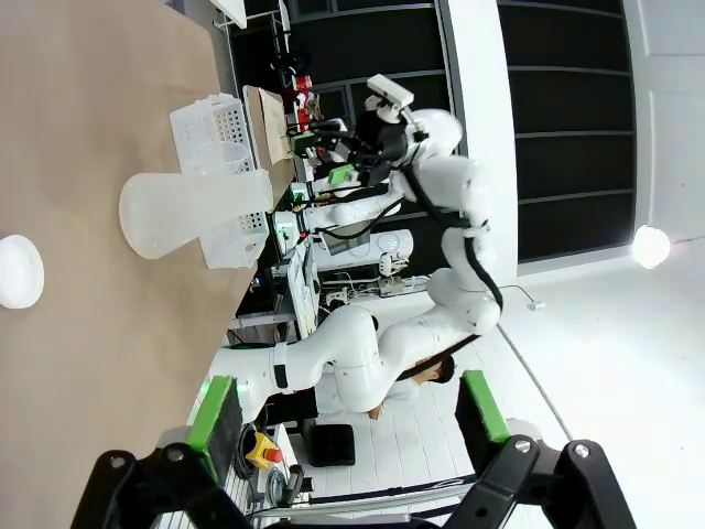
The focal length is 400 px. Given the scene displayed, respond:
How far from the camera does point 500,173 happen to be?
448.7 centimetres

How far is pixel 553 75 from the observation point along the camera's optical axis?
400.0cm

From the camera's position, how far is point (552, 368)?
333.7 cm

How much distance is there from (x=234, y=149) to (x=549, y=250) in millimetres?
5172

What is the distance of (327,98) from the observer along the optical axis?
4.394 meters

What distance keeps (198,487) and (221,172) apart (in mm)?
557

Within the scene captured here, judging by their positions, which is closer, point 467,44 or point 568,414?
point 568,414

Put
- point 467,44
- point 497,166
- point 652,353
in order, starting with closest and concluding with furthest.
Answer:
point 652,353 → point 467,44 → point 497,166

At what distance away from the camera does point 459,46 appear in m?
3.840

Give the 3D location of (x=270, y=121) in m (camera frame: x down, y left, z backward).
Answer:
(-0.821, 0.440, -2.038)

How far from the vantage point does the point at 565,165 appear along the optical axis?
4483mm

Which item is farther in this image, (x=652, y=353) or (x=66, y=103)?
(x=652, y=353)

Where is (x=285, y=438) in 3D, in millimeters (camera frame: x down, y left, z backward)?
(574, 226, -1290)

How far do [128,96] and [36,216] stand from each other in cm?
24.3

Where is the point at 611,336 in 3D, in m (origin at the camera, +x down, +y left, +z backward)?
(0.667, -2.711, -3.487)

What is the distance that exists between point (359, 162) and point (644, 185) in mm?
5784

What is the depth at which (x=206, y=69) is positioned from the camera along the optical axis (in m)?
0.736

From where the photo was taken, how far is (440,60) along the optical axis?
4.191 metres

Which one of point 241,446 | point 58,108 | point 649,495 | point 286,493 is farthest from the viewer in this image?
point 649,495

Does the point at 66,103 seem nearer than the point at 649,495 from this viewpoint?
Yes

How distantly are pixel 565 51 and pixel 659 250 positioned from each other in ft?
8.984

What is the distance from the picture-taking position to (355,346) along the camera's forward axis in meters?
0.830

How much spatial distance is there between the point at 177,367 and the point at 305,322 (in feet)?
5.485
